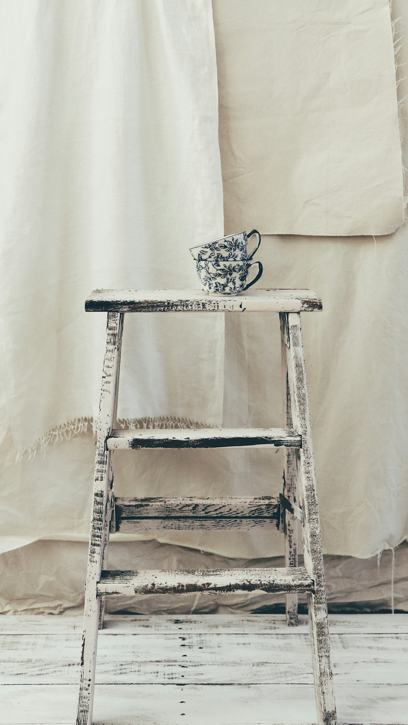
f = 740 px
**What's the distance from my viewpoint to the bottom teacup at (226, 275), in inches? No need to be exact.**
48 inches from the camera.

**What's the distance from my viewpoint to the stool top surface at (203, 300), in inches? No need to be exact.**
47 inches from the camera.

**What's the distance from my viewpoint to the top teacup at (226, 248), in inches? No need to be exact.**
47 inches from the camera.

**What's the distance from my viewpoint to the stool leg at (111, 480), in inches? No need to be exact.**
53 inches from the camera.

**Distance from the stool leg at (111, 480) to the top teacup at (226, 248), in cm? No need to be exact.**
Just about 48 centimeters.

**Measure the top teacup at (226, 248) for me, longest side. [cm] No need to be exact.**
Approximately 11 centimeters.

